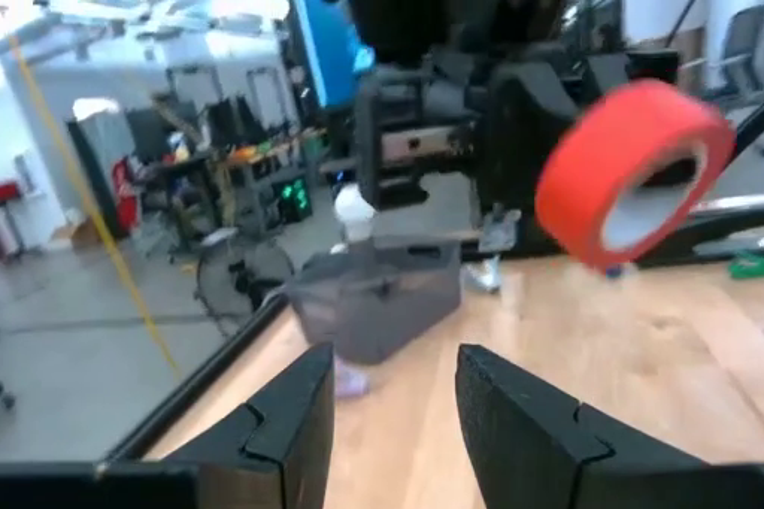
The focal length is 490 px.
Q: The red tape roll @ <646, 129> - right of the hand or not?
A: Yes
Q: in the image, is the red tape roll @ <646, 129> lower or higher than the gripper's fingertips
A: Higher
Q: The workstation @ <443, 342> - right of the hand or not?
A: Yes
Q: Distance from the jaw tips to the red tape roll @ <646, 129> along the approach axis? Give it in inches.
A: 1.9
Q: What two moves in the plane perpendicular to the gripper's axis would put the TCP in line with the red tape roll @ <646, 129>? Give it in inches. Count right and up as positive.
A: (3.0, 1.9)
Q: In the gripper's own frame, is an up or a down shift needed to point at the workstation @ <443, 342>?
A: down
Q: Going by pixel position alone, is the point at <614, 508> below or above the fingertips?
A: Below
